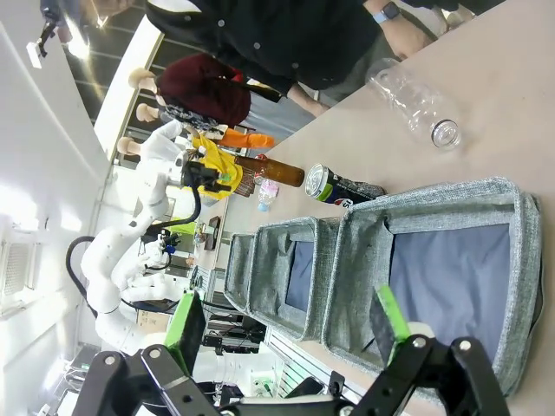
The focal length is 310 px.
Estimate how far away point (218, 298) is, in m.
2.316
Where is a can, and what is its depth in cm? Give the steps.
Pixel: (326, 186)
Edge pixels: (338, 205), (348, 179)
Apparent size = sqrt((348 - 338)^2 + (205 - 179)^2) = 28 px
Actual size: about 4.4 cm
Depth = focal length * actual size / apparent size = 310 * 4.4 / 28 = 48.7 cm
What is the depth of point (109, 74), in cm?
442.5
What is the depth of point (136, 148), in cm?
238.6
